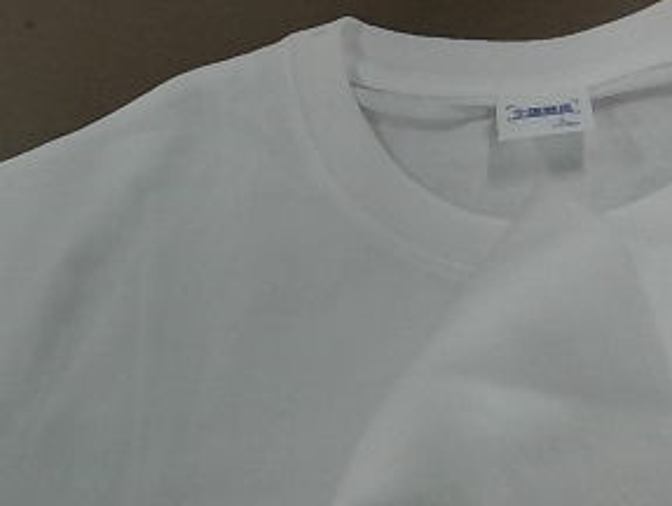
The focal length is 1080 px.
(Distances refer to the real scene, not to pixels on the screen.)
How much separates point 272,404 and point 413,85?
0.129m

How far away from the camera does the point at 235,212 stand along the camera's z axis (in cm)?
39.7

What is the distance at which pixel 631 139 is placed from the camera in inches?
14.71

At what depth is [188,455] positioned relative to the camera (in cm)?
35.8

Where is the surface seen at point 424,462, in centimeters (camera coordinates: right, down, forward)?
(1.6, 3.9, 21.5)

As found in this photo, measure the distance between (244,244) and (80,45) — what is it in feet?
0.452

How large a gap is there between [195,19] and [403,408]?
0.272 meters

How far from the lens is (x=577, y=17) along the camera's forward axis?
402 mm

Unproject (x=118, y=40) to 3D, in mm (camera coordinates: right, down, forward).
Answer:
(-94, -91, 456)

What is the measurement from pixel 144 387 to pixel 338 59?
143 millimetres

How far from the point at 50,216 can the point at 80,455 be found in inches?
3.90

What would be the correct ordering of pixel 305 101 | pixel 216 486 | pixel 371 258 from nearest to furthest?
pixel 216 486 → pixel 371 258 → pixel 305 101

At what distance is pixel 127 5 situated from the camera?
1.526 feet

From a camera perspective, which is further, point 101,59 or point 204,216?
point 101,59

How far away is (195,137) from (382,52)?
3.11 inches

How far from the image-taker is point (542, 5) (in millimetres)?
408

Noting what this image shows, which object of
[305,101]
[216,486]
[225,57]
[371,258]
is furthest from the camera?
[225,57]

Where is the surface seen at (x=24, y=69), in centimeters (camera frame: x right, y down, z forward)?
(-13.7, -8.1, 46.2)

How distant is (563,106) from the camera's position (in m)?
0.384

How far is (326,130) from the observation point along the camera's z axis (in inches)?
15.85

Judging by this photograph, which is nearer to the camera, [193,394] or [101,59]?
[193,394]

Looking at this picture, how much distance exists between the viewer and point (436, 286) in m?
0.364

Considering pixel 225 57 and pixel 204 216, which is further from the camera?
pixel 225 57
